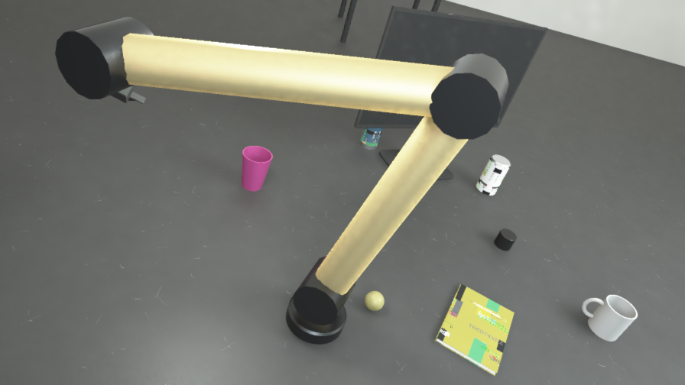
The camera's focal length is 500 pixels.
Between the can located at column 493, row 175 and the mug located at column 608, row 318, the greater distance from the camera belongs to the can.
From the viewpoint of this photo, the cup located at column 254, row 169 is 128 cm away.
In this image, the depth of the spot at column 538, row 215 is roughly 162 cm.
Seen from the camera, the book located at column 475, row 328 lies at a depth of 113 cm.
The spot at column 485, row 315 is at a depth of 117 cm.
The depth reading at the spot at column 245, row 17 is 235 cm.
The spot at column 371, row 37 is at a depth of 260 cm.
